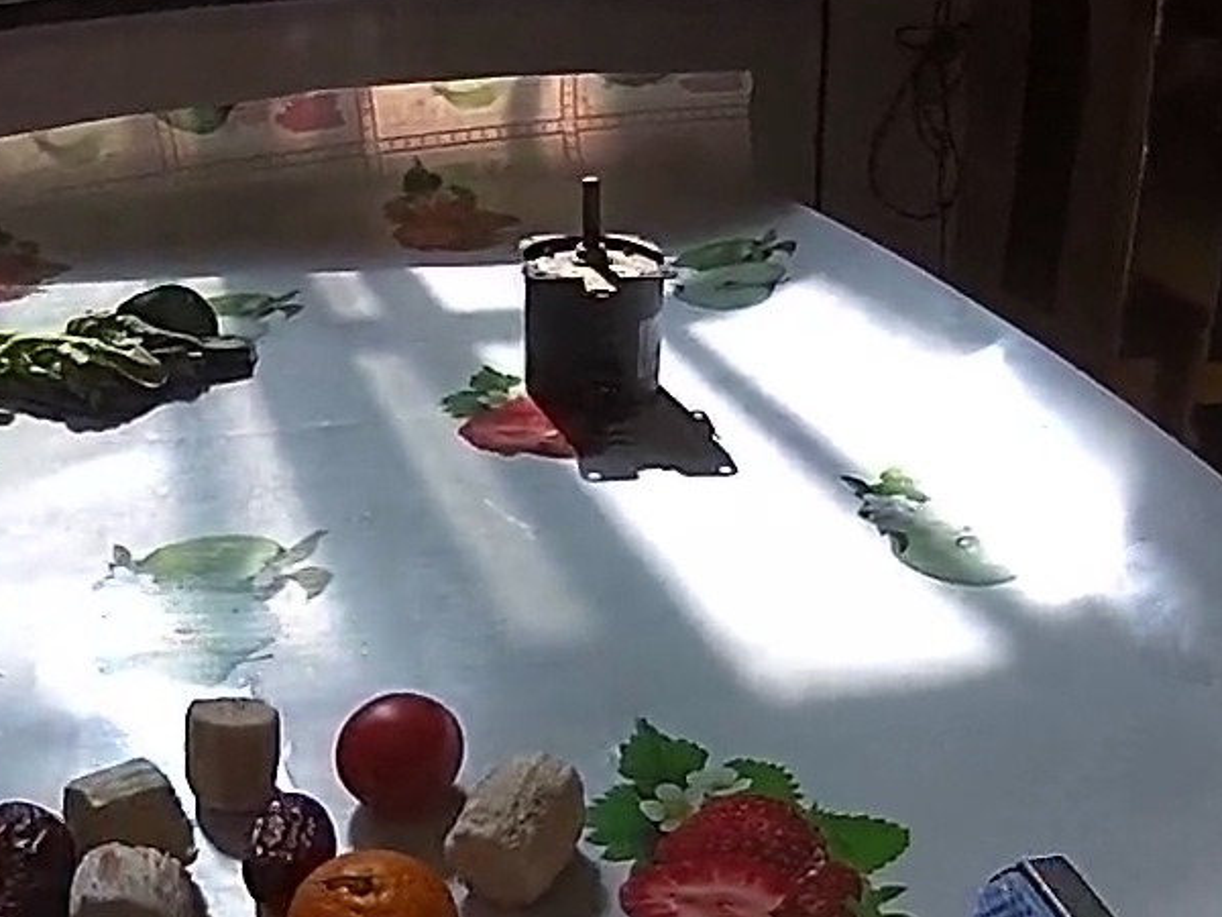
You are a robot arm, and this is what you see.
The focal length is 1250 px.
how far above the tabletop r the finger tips About 119 mm
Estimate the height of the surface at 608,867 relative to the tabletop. About 0 mm
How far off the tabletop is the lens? About 213 mm
